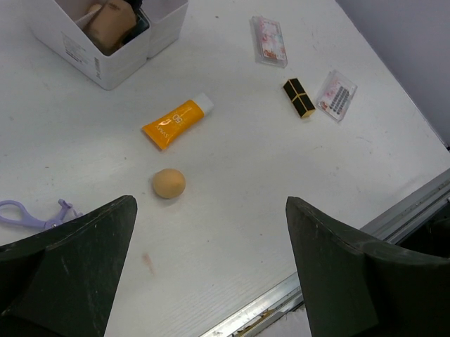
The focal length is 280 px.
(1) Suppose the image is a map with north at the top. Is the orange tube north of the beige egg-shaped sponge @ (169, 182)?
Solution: Yes.
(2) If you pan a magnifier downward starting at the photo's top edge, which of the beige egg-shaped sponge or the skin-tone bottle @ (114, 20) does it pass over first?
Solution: The skin-tone bottle.
